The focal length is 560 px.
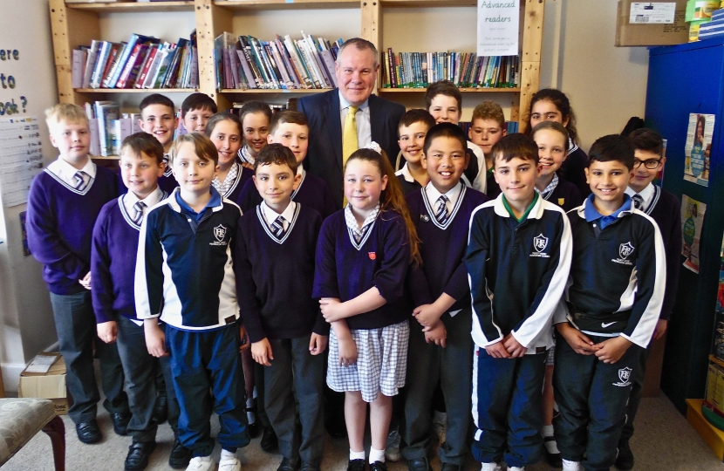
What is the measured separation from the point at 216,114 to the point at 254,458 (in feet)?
4.81

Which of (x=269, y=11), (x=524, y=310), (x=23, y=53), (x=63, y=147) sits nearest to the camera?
(x=524, y=310)

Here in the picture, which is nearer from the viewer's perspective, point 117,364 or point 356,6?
point 117,364

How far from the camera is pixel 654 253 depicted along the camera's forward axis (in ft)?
6.13

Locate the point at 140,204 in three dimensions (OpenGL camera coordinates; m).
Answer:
(-0.84, 0.12, -2.15)

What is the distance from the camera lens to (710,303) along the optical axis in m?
2.53

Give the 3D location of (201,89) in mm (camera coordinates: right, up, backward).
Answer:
(-976, 891, -3428)

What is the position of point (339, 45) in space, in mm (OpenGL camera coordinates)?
(-136, 1164, -3449)

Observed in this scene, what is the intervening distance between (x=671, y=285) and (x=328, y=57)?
2252mm

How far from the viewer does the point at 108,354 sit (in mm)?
2396

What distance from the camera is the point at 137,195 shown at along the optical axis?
2168 millimetres

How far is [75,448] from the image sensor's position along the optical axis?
7.82ft

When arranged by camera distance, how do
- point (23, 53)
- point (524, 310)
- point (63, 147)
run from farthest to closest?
point (23, 53)
point (63, 147)
point (524, 310)

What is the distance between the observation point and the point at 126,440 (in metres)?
2.44

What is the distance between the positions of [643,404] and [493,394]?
1.20 metres

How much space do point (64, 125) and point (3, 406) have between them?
44.8 inches

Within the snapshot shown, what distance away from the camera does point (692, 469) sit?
225cm

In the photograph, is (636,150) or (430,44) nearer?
(636,150)

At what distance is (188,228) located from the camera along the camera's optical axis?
6.51 ft

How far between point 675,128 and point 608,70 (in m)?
0.79

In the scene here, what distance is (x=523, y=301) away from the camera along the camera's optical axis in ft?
6.35

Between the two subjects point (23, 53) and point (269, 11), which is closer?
point (23, 53)

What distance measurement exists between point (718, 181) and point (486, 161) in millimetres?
983
